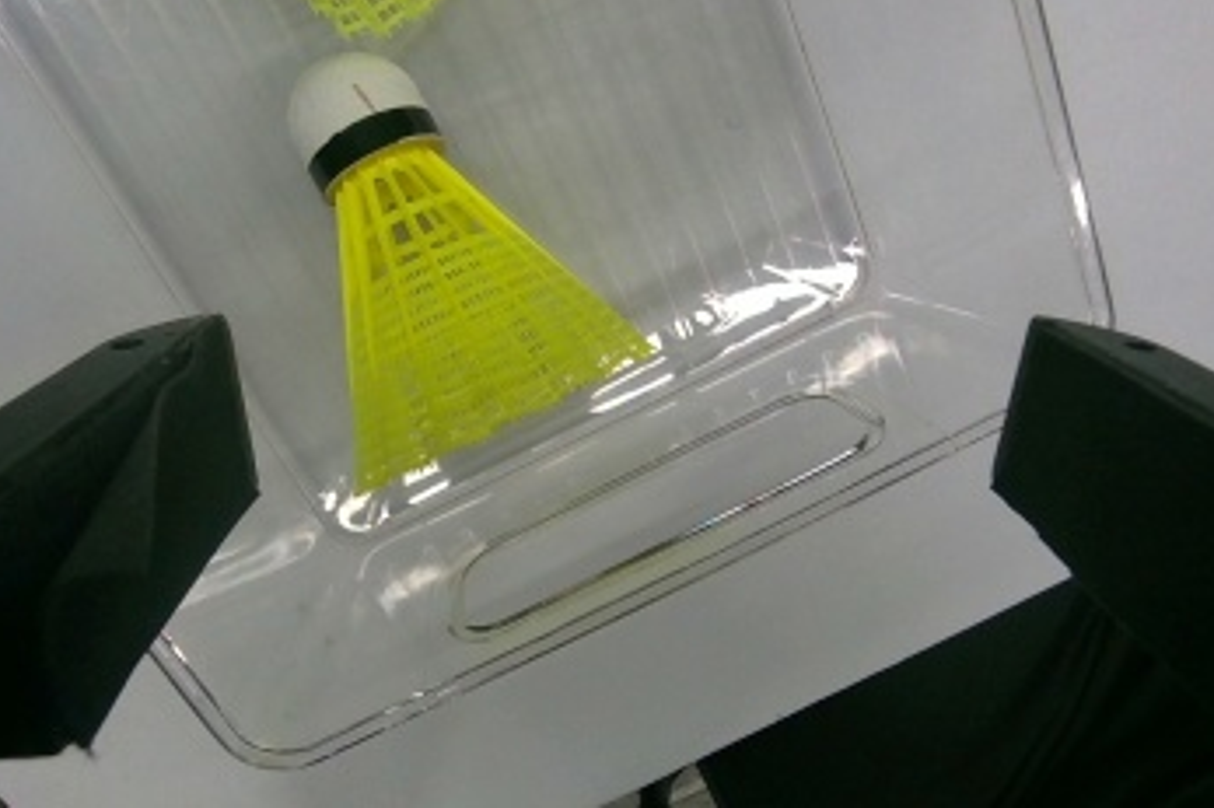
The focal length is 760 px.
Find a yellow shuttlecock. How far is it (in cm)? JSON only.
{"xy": [481, 334], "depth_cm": 14.3}
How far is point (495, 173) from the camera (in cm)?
17.3
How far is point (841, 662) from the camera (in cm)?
23.1
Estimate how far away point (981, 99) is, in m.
0.18
